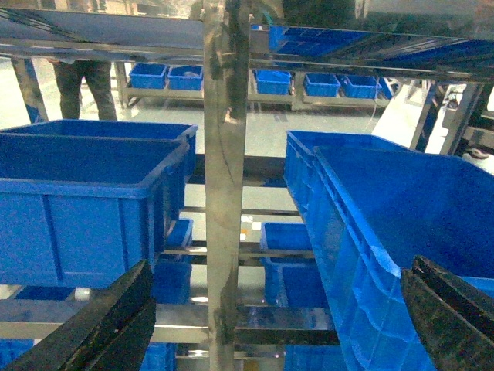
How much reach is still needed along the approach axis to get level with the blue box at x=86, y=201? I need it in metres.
0.28 m forward.

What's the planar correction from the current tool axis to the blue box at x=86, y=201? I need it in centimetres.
The alignment correction needed for the blue box at x=86, y=201 in gripper coordinates is 23 cm to the left and 15 cm down.

